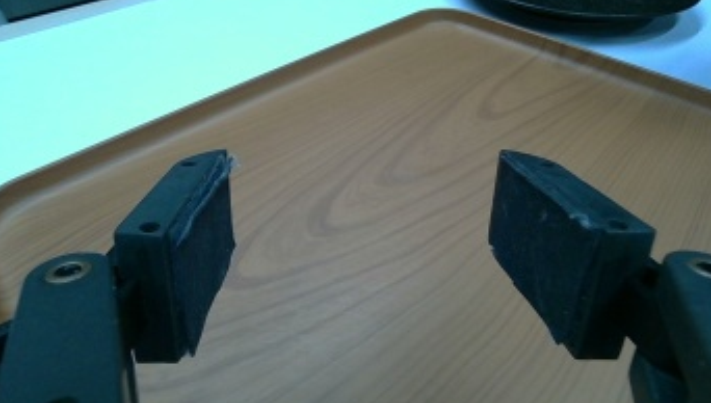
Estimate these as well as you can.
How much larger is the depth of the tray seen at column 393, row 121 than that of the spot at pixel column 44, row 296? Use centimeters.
Approx. 21.7 cm
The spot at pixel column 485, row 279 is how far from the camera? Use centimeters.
Approx. 19.8 cm
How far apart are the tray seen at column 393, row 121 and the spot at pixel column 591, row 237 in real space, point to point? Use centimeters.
Approx. 21.1 cm
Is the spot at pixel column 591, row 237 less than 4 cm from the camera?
No
